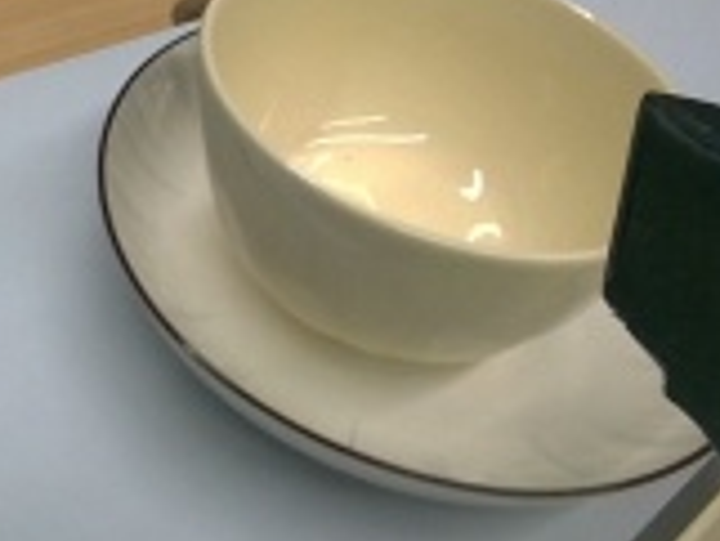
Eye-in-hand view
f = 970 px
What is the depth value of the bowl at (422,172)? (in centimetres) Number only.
30.1
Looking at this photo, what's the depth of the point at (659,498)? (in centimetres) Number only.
26.1
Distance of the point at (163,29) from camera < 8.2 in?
no
